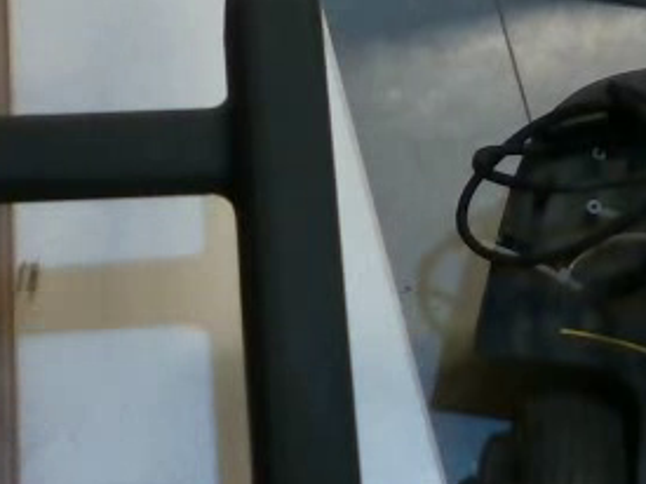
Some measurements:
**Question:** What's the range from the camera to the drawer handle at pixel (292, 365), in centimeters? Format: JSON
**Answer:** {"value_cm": 17.8}

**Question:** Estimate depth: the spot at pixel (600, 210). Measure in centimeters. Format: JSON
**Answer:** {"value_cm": 79.0}

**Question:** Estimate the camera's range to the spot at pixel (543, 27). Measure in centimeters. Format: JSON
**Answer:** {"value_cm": 102.4}

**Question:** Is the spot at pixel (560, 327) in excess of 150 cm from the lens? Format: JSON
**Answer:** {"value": false}

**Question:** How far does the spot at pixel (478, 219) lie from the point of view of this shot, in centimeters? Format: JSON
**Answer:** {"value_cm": 88.3}

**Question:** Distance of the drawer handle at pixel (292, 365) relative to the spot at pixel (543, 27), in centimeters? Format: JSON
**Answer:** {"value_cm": 87.7}

